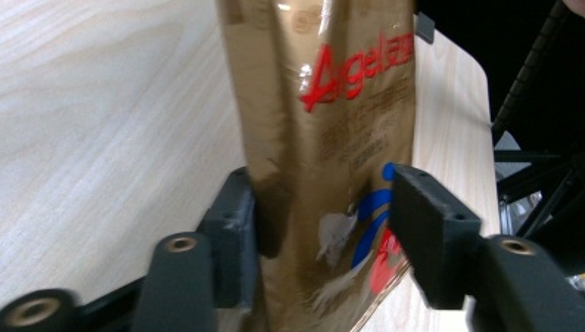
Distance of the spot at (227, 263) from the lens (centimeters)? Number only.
6.9
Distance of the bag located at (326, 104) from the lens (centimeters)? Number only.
8.1
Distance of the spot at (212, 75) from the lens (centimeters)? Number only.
17.0
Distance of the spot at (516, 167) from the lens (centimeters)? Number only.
140.1
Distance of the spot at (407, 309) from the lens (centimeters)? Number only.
14.9
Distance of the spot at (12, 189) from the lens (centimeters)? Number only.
10.9
